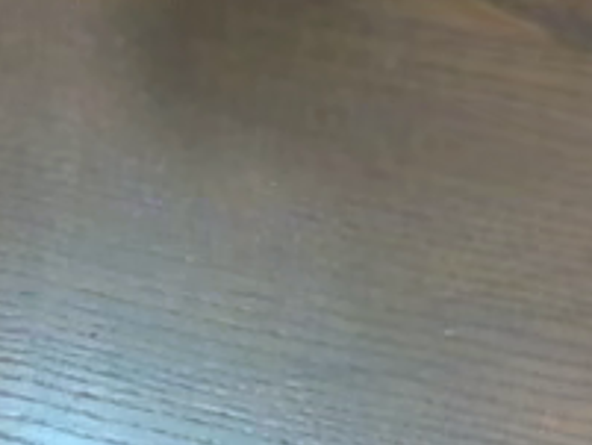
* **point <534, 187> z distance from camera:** 26.8 cm
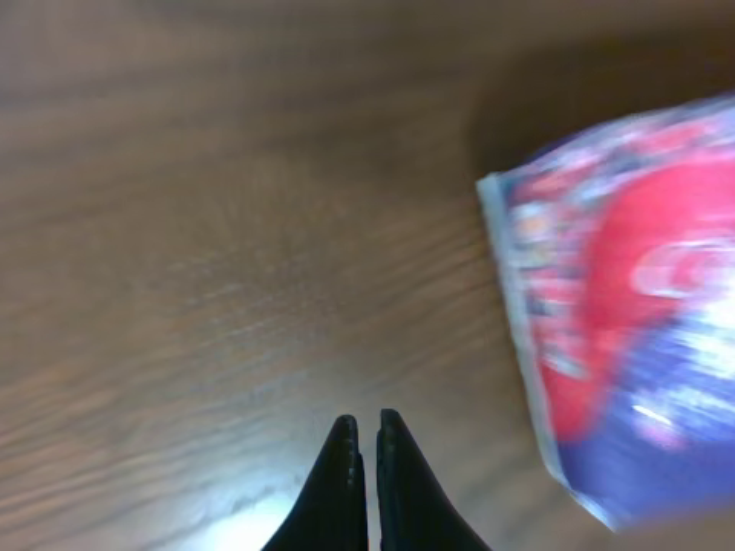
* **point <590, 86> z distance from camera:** 21.0 cm
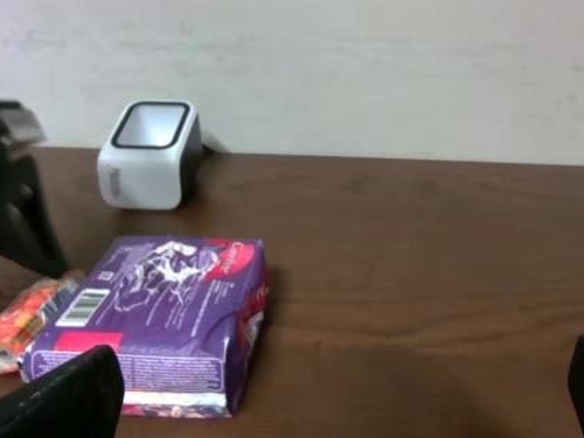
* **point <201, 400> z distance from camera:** 26.1 cm
